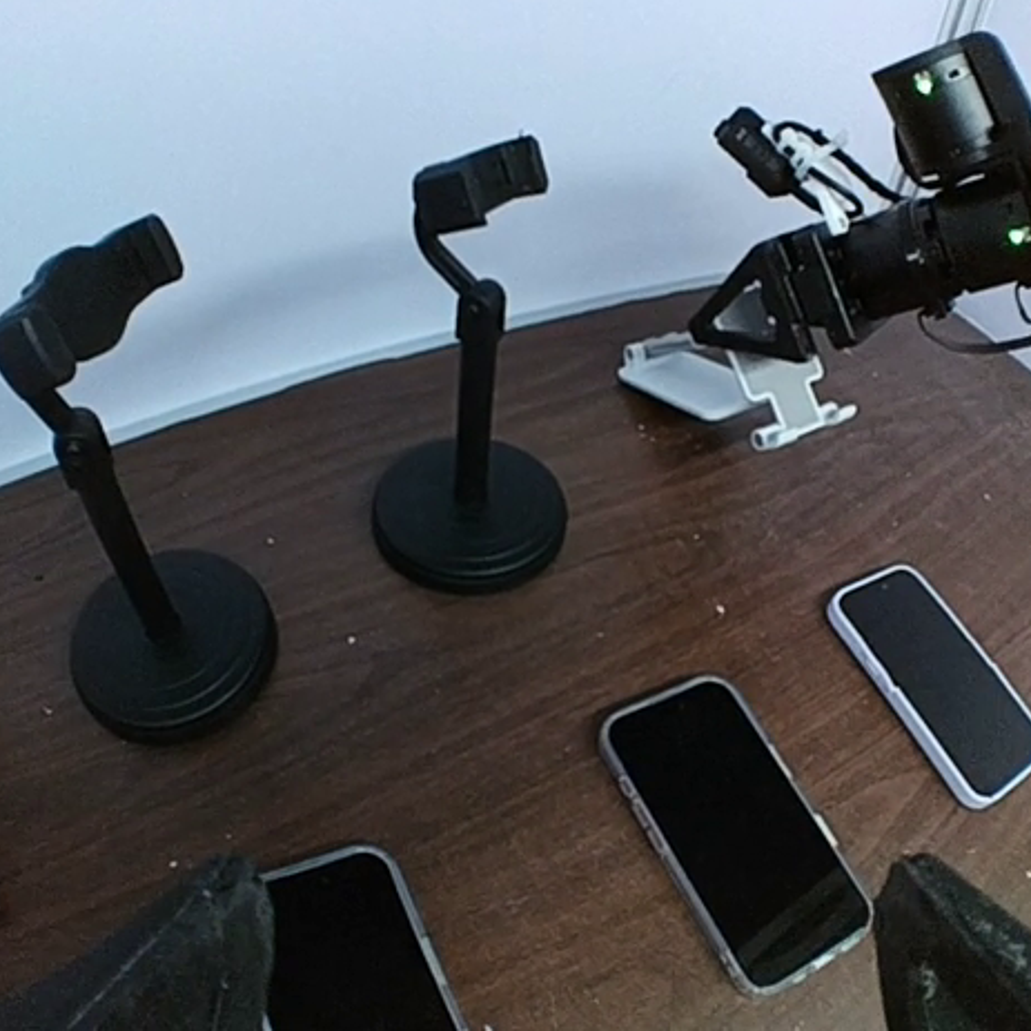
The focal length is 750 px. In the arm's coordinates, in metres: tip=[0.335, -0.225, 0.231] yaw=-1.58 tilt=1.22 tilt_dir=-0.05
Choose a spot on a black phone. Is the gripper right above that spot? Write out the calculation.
Black phone: pixel (357, 965)
Where the gripper would land: below the image
Error right in the image ≈ -0.061 m
Error up in the image ≈ 0.025 m
Image right, in the arm's axes = (cos(yaw), sin(yaw)) = (cos(-1.58), sin(-1.58)) = (-0.009, -1.000)
Image up, in the arm's axes = (-sin(yaw), cos(yaw)) = (1.000, -0.009)
Move = error right × image right + error up × image up = -0.061 × (-0.009, -1.000) + 0.025 × (1.000, -0.009) = (0.026, 0.061) m
Target = tip + move = (0.335, -0.225) + (0.026, 0.061) = (0.361, -0.164) m
Length of the move = √(0.026² + 0.061²) = 0.066 m
Lined up (within 0.02 m)? 0.066 ≥ 0.02, so no
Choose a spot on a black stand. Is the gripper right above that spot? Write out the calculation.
Black stand: pixel (470, 513)
Where the gripper would land: below the image
Error right in the image ≈ -0.036 m
Error up in the image ≈ 0.267 m
Image right, in the arm's axes = (cos(yaw), sin(yaw)) = (cos(-1.58), sin(-1.58)) = (-0.009, -1.000)
Image up, in the arm's axes = (-sin(yaw), cos(yaw)) = (1.000, -0.009)
Move = error right × image right + error up × image up = -0.036 × (-0.009, -1.000) + 0.267 × (1.000, -0.009) = (0.267, 0.034) m
Target = tip + move = (0.335, -0.225) + (0.267, 0.034) = (0.602, -0.191) m
Length of the move = √(0.267² + 0.034²) = 0.269 m
Lined up (within 0.02 m)? 0.269 ≥ 0.02, so no
